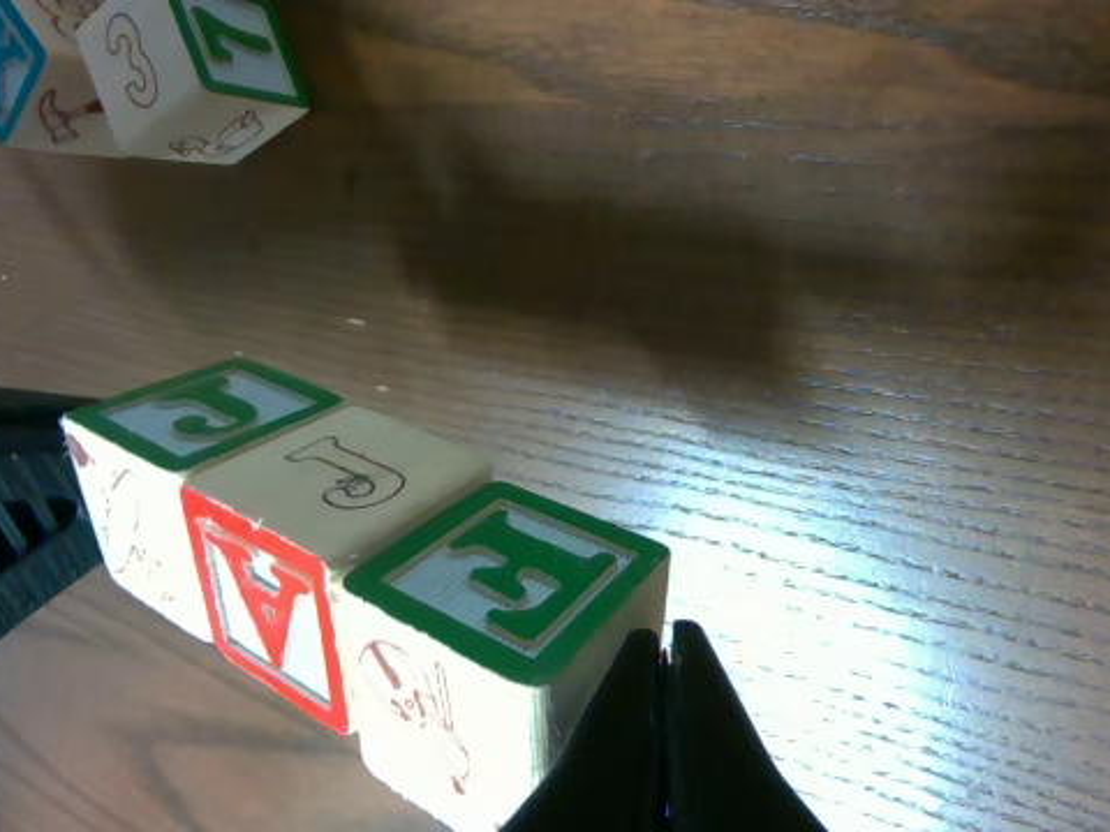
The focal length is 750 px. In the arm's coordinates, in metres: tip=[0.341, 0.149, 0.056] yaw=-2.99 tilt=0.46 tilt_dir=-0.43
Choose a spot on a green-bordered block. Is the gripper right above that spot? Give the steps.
Green-bordered block: pixel (174, 426)
Going straight down, the gripper lands at: (766, 530)
Gap right in the picture: about -0.073 m
Gap up in the picture: about 0.028 m
Picture right, in the arm's axes = (cos(yaw), sin(yaw)) = (cos(-2.99), sin(-2.99)) = (-0.989, -0.151)
Picture up, in the arm's axes = (-sin(yaw), cos(yaw)) = (0.151, -0.989)
Move = gap right * picture right + gap up * picture up = -0.073 * (-0.989, -0.151) + 0.028 * (0.151, -0.989) = (0.076, -0.017) m
Goal = tip + move = (0.341, 0.149) + (0.076, -0.017) = (0.417, 0.132) m
Distance to move = sqrt(0.076^2 + (-0.017)^2) = 0.078 m
Lined up (within 0.02 m)? 0.078 >= 0.02, so no
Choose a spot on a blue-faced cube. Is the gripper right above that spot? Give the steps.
Blue-faced cube: pixel (15, 61)
Going straight down, the gripper lands at: (766, 530)
Gap right in the picture: about -0.172 m
Gap up in the picture: about 0.099 m
Picture right, in the arm's axes = (cos(yaw), sin(yaw)) = (cos(-2.99), sin(-2.99)) = (-0.989, -0.151)
Picture up, in the arm's axes = (-sin(yaw), cos(yaw)) = (0.151, -0.989)
Move = gap right * picture right + gap up * picture up = -0.172 * (-0.989, -0.151) + 0.099 * (0.151, -0.989) = (0.185, -0.072) m
Goal = tip + move = (0.341, 0.149) + (0.185, -0.072) = (0.526, 0.077) m
Distance to move = sqrt(0.185^2 + (-0.072)^2) = 0.199 m
Lined up (within 0.02 m)? 0.199 >= 0.02, so no
